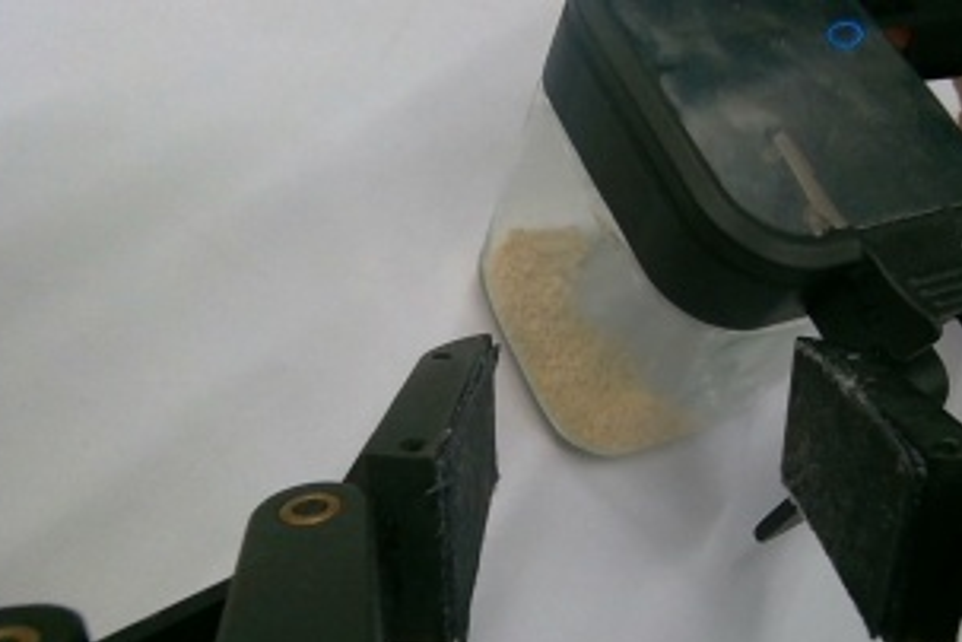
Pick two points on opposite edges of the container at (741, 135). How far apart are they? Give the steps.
Physical span ≈ 10.4 cm
Edges: (503, 325), (874, 36)
Span in the image = √((874 - 503)² + (325 - 36)²) = 470 px
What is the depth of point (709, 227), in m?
0.109
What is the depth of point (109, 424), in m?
0.145
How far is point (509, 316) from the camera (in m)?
0.176
